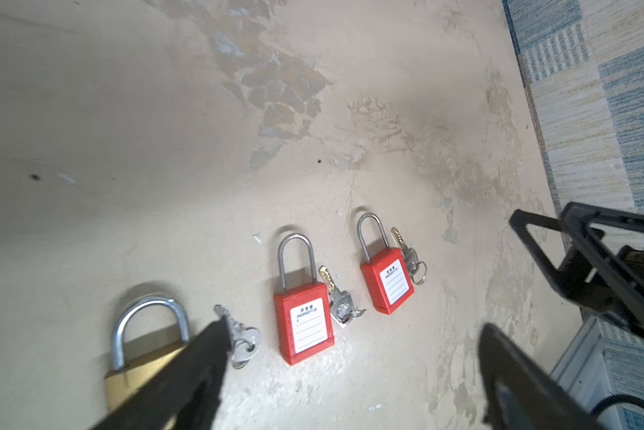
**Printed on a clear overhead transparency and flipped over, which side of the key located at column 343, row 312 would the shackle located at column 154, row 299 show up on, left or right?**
Right

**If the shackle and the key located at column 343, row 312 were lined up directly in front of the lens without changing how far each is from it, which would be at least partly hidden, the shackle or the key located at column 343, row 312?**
The key

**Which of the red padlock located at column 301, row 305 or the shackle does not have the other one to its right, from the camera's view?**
The red padlock

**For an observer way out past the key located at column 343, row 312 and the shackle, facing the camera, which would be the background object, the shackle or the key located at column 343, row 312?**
The shackle

